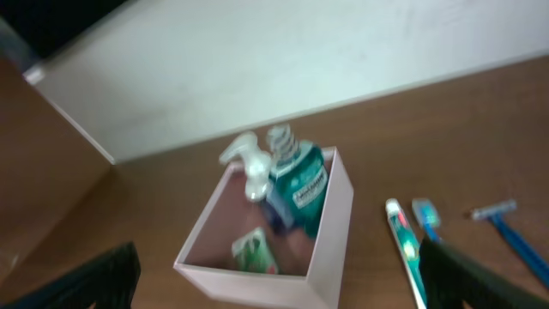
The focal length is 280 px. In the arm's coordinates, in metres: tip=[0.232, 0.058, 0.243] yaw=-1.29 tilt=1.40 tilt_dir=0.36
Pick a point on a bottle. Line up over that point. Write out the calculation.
Bottle: pixel (298, 171)
Where the gripper would land: below the image
Error right in the image ≈ -0.029 m
Error up in the image ≈ 0.208 m
Image right, in the arm's axes = (cos(yaw), sin(yaw)) = (cos(-1.29), sin(-1.29)) = (0.277, -0.961)
Image up, in the arm's axes = (-sin(yaw), cos(yaw)) = (0.961, 0.277)
Move = error right · image right + error up · image up = -0.029 · (0.277, -0.961) + 0.208 · (0.961, 0.277) = (0.192, 0.085) m
Goal = tip + move = (0.232, 0.058) + (0.192, 0.085) = (0.424, 0.143) m
Distance to move = √(0.192² + 0.085²) = 0.210 m
Lined up before the move (within 0.02 m)? 0.210 ≥ 0.02, so no
